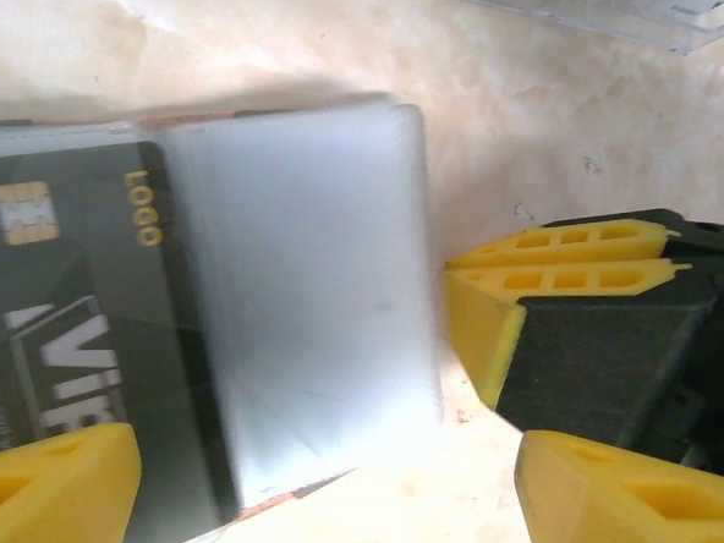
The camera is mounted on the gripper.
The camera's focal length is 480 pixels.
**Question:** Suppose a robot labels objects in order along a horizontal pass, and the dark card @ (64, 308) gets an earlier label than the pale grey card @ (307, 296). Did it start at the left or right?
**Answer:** left

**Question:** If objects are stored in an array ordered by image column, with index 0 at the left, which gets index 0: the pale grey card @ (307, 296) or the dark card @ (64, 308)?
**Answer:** the dark card

